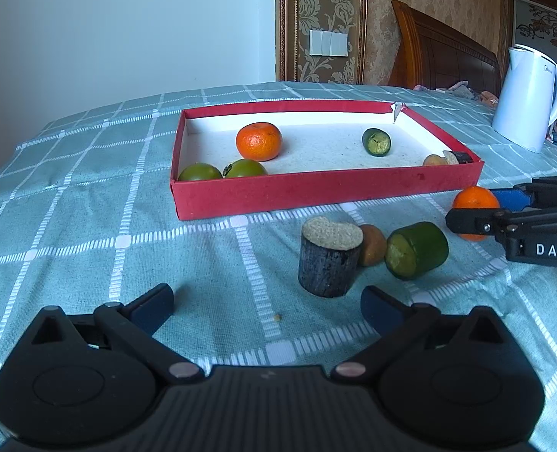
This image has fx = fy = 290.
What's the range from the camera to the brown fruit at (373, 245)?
approximately 0.168 metres
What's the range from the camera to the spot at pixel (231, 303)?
approximately 0.155 metres
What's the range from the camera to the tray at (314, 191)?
approximately 0.216 metres
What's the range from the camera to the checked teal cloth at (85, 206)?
approximately 0.220 metres
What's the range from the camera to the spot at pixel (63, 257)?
approximately 0.170 metres
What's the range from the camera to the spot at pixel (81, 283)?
approximately 0.155 metres
